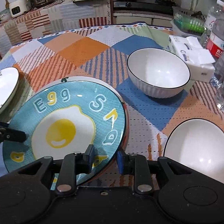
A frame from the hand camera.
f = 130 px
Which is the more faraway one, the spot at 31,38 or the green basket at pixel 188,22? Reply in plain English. In this photo, of the spot at 31,38 and the green basket at pixel 188,22, the more distant one is the spot at 31,38.
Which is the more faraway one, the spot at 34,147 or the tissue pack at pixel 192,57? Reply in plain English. In this photo, of the spot at 34,147 and the tissue pack at pixel 192,57, the more distant one is the tissue pack at pixel 192,57.
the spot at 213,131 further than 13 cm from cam Yes
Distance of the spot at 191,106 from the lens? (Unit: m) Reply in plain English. From the viewpoint of this photo, the spot at 191,106 is 0.245 m away.
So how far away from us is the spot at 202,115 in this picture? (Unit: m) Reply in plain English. Relative to the camera, the spot at 202,115 sits at a depth of 0.232 m.
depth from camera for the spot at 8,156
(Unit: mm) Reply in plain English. Seen from the camera, the spot at 8,156 lies at a depth of 150 mm.
